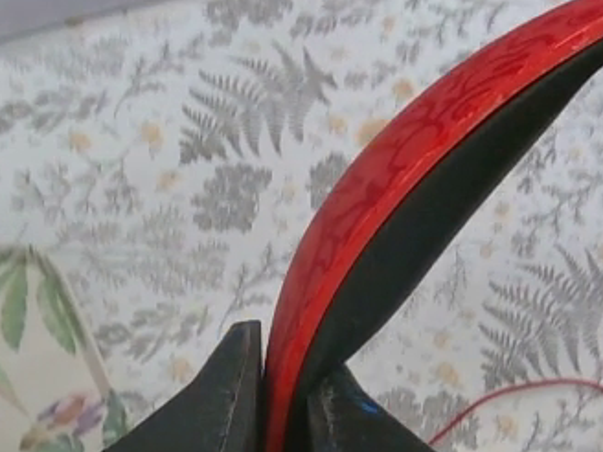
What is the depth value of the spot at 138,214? Depth: 56.3 cm.
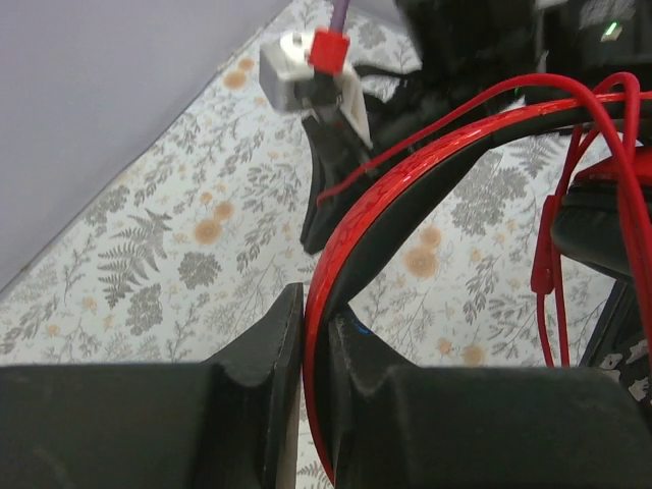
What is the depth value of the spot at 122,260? Depth: 58.4 cm.
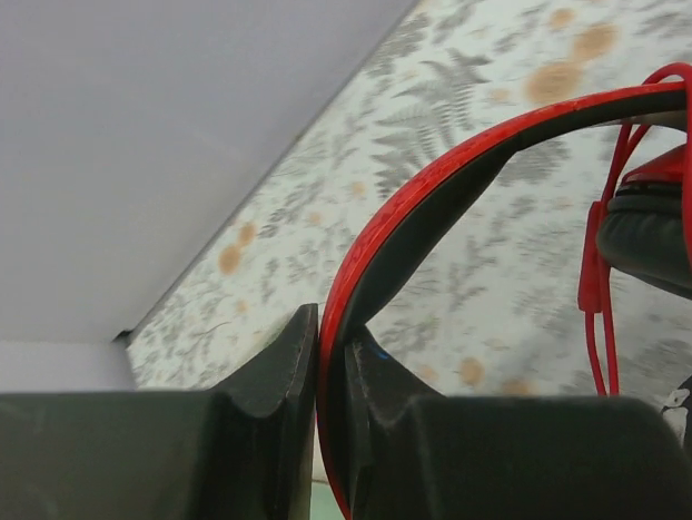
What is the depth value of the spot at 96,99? Depth: 40.4 cm.
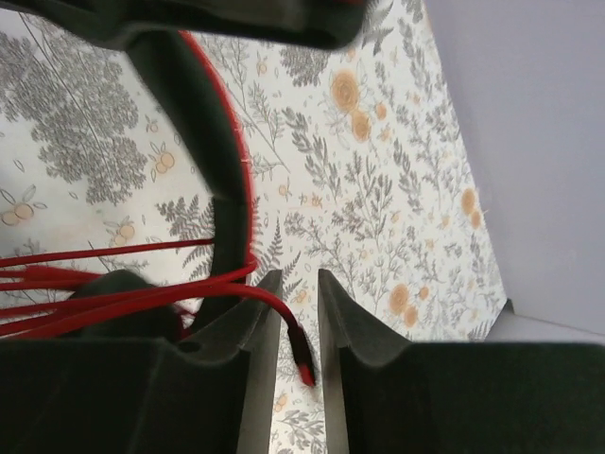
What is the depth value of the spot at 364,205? Depth: 41.8 cm.
